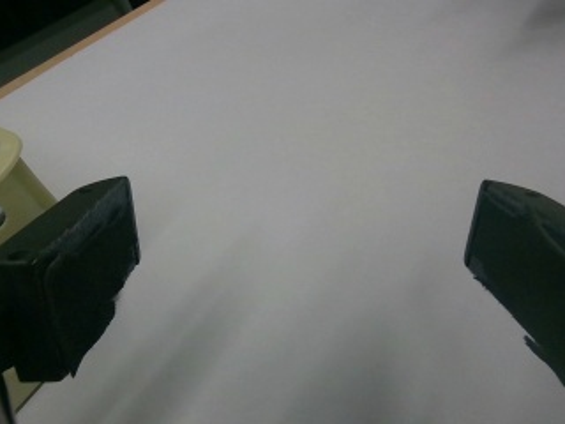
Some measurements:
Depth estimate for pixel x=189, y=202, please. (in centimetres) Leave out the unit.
20.8
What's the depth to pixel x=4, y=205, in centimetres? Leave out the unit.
11.4
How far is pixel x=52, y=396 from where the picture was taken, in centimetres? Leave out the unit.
14.7
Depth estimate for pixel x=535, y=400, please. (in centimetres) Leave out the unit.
11.6
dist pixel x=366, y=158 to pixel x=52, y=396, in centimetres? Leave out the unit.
17.7
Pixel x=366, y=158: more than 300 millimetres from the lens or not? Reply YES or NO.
NO
